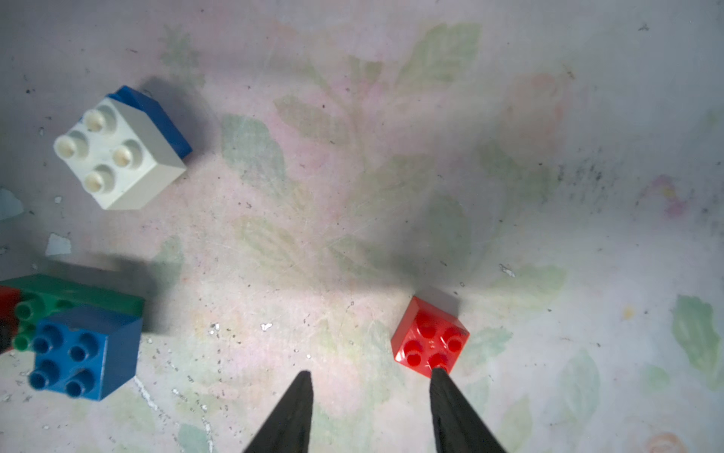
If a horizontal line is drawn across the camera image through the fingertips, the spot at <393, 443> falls below it.
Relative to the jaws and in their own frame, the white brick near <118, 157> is 10.5 cm left, 6.6 cm up and 4.6 cm forward.
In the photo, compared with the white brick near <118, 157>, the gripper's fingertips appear lower.
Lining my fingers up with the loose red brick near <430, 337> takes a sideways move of 3.4 cm right.
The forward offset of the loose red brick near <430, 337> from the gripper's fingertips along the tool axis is 3.6 cm.
